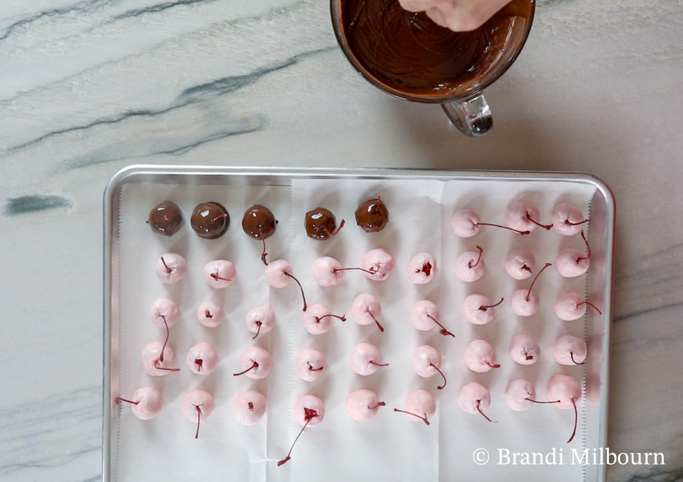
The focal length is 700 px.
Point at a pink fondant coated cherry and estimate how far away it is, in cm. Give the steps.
Pixel: (144, 403)
Edge pixels: (114, 402), (163, 403)
Size in the image = √((163 - 114)² + (403 - 402)²) = 49 px
True size ≈ 3.2 cm
Distance = focal length · true size / size in the image = 700 · 3.2 / 49 = 45.7 cm
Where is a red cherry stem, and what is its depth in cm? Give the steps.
Pixel: (503, 227)
Edge pixels: (475, 223), (530, 232)
Size in the image = √((530 - 475)² + (232 - 223)²) = 56 px
True size ≈ 3.6 cm
Distance = focal length · true size / size in the image = 700 · 3.6 / 56 = 45.0 cm
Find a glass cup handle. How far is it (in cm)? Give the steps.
Pixel: (470, 115)
Edge pixels: (441, 103), (492, 124)
Size in the image = √((492 - 441)² + (124 - 103)²) = 55 px
True size ≈ 3.2 cm
Distance = focal length · true size / size in the image = 700 · 3.2 / 55 = 40.7 cm
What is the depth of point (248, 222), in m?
0.452
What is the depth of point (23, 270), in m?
0.472
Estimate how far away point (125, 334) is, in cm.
46.7
